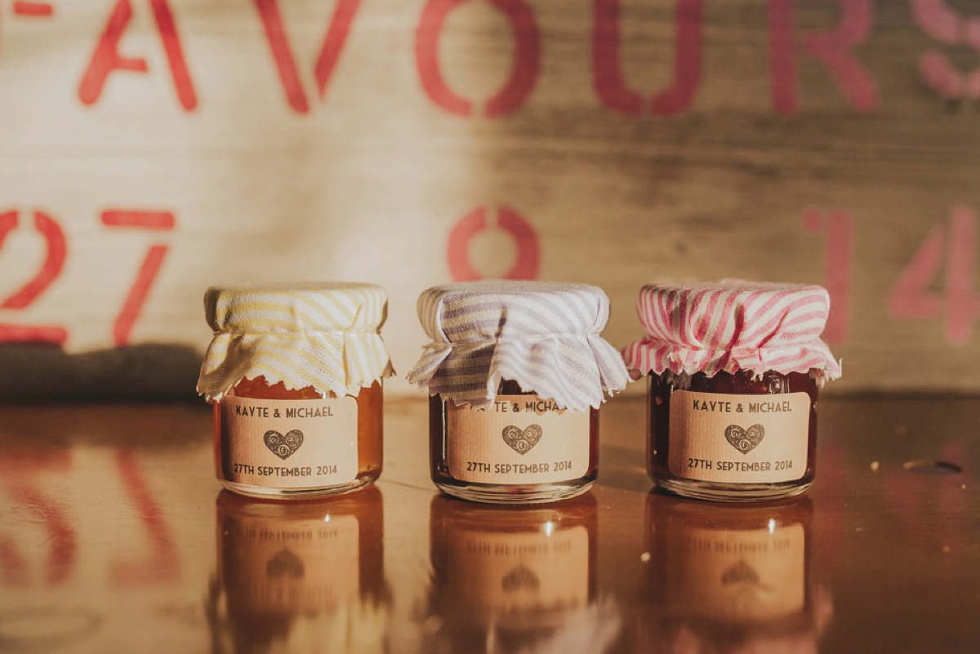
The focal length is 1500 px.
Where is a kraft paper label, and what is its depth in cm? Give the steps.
Location: (739, 437)
Opposite edges: (670, 436), (808, 438)
Size in the image = √((808 − 670)² + (438 − 436)²) = 138 px
Actual size ≈ 3.6 cm
Depth = focal length × actual size / size in the image = 1500 × 3.6 / 138 = 39.1 cm
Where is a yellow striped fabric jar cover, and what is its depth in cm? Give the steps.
Location: (295, 337)
Opposite edges: (212, 339), (379, 335)
Size in the image = √((379 − 212)² + (339 − 335)²) = 167 px
Actual size ≈ 4.3 cm
Depth = focal length × actual size / size in the image = 1500 × 4.3 / 167 = 38.6 cm
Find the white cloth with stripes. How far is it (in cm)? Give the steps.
Location: (518, 343)
Opposite edges: (425, 331), (617, 353)
Size in the image = √((617 − 425)² + (353 − 331)²) = 193 px
Actual size ≈ 4.9 cm
Depth = focal length × actual size / size in the image = 1500 × 4.9 / 193 = 38.1 cm
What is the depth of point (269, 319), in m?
0.390
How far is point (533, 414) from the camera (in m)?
0.383
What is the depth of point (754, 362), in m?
0.385
